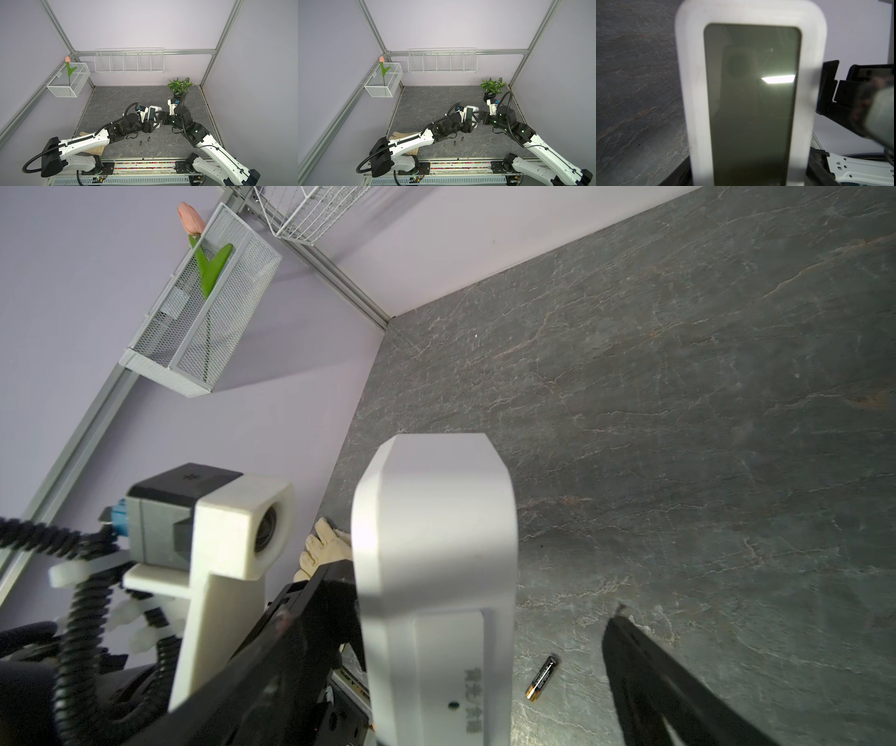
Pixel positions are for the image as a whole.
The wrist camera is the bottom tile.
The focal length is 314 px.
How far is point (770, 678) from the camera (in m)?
0.226
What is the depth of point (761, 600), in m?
0.243
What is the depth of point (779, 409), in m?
0.277
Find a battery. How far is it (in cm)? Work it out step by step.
Pixel: (541, 677)
Edge pixels: (528, 699), (557, 654)
Span in pixels = √((557 - 528)² + (699 - 654)²) = 54 px
Actual span ≈ 5.1 cm
Depth = focal length · actual span / span in pixels = 314 · 5.1 / 54 = 29.7 cm
